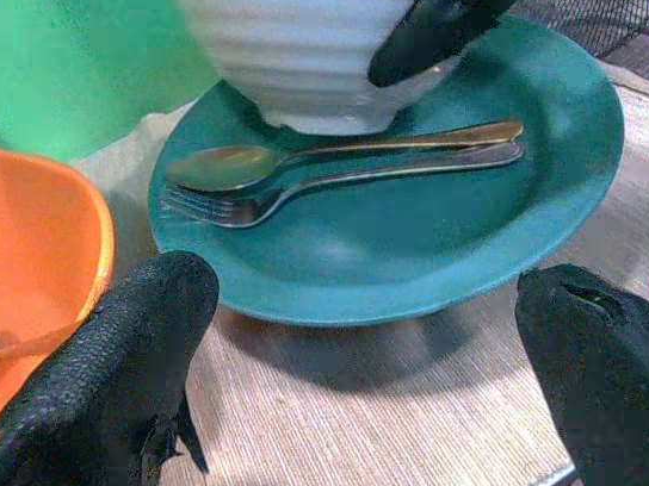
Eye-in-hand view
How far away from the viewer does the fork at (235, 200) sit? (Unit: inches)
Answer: ~9.5 in
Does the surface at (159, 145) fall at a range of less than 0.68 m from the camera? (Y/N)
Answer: Y
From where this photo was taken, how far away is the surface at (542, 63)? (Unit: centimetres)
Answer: ~23.1 cm
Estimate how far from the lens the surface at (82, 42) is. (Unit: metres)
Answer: ~0.311 m
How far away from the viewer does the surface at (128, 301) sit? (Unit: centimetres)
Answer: ~7.5 cm
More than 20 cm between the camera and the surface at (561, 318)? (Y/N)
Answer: N
